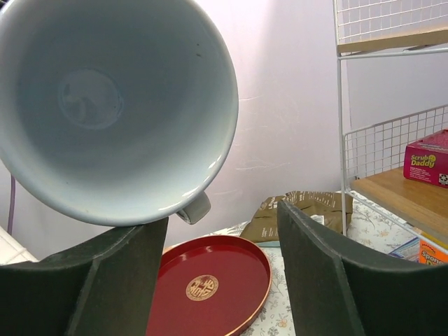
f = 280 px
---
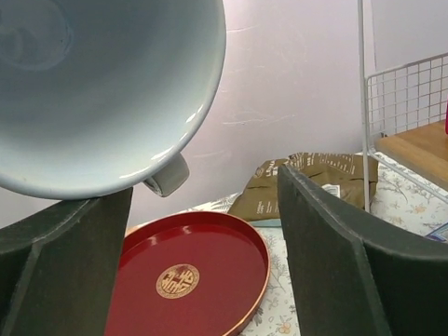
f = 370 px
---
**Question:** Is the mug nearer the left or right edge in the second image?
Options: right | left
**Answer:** left

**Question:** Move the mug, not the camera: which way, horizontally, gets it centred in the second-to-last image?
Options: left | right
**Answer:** right

